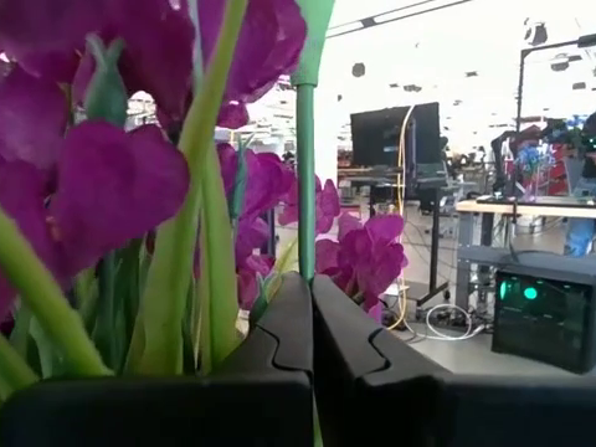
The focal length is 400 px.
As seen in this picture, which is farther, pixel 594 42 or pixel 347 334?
pixel 594 42

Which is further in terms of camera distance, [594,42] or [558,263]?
[594,42]

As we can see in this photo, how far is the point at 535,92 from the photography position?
336.0cm

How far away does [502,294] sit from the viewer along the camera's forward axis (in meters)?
2.584

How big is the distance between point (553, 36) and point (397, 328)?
270.4cm

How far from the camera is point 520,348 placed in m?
2.503

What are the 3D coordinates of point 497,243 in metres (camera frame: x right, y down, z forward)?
(1.398, 0.145, 2.917)

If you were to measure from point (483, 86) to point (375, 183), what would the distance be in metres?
1.443

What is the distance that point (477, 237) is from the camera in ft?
9.929

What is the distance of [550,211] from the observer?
2.556 metres

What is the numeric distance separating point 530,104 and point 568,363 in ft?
6.768

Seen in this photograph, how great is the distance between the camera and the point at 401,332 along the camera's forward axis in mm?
2810

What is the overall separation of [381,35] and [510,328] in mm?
3005

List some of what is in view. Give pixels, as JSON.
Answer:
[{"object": "green stem", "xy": [304, 174]}]

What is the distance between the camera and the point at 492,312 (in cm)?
271.1

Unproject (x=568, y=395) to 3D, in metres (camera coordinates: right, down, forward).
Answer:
(0.023, 0.015, 0.036)

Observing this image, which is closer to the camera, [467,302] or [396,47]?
[467,302]

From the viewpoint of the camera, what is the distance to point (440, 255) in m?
3.349
